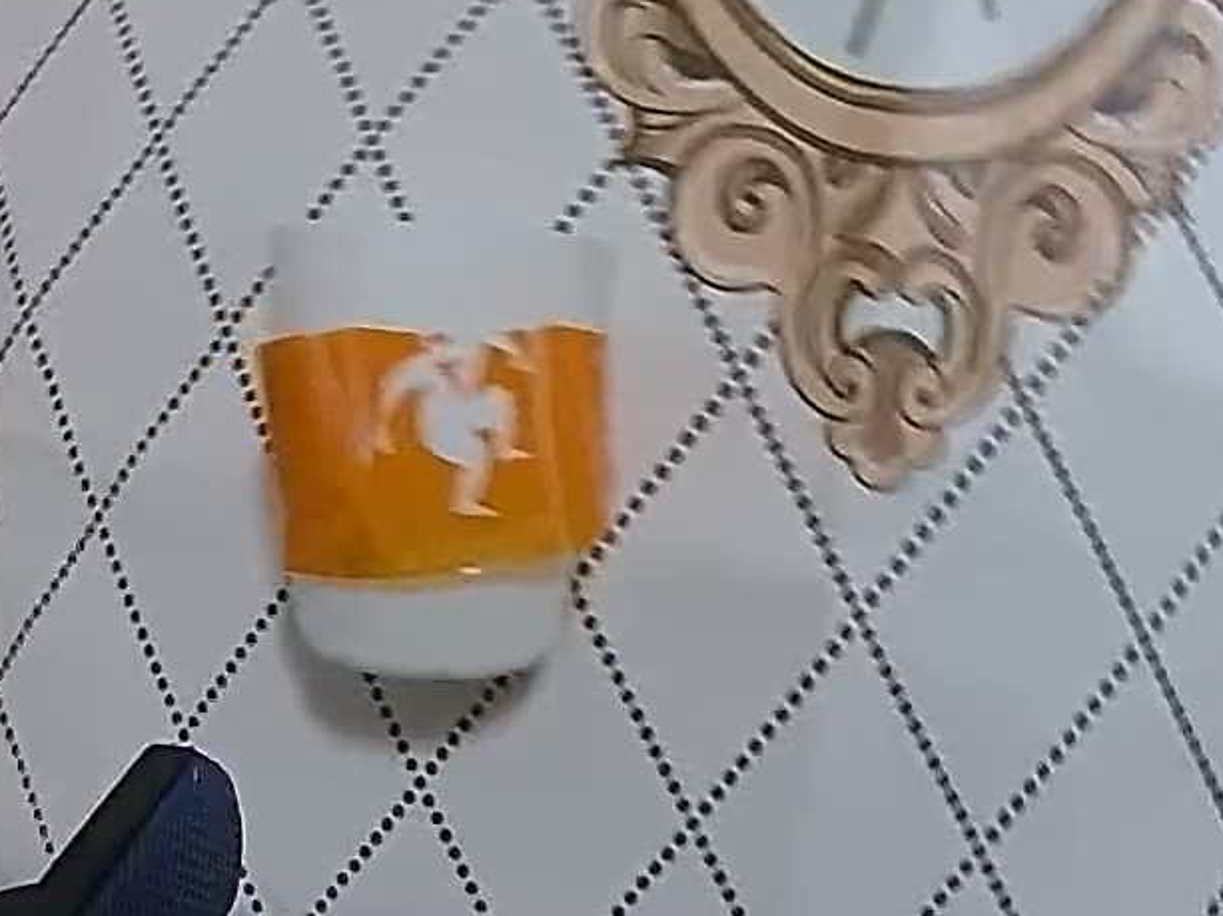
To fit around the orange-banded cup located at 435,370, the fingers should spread 6.9cm.
